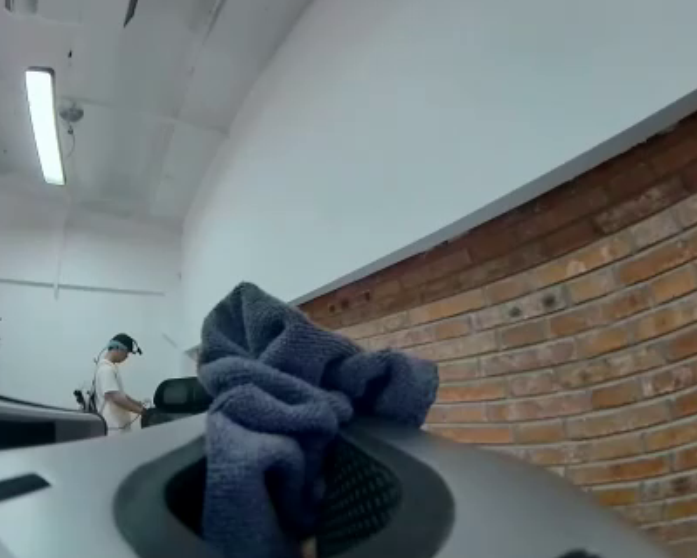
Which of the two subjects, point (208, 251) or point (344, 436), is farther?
point (208, 251)

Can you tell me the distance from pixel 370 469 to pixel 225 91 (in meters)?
2.355

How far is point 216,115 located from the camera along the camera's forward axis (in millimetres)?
1804

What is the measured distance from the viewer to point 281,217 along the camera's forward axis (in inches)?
45.87

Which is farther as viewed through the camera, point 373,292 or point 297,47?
point 297,47

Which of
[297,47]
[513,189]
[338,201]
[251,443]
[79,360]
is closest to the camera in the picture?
[251,443]

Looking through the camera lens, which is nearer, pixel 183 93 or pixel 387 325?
pixel 387 325

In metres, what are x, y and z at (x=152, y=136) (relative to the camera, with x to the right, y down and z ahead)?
(-1.691, -1.295, 1.748)

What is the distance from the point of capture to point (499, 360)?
64.1cm

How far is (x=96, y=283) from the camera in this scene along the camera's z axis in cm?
209.8

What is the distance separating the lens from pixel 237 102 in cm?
174.1

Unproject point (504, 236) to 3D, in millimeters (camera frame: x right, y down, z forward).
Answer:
(409, -108, 660)

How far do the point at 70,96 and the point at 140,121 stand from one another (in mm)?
624

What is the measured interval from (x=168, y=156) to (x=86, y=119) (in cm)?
83.5

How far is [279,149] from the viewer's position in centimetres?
123.2

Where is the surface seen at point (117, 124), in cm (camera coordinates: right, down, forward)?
(-189.1, -134.3, 148.9)

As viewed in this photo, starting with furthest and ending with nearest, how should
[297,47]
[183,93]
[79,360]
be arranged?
[79,360] → [183,93] → [297,47]

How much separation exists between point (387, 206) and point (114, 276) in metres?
3.155

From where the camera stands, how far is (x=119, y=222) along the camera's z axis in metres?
2.454

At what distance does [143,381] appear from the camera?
2195mm

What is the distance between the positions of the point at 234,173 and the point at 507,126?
1721mm

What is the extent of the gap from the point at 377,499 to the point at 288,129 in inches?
55.72

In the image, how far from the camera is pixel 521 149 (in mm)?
501
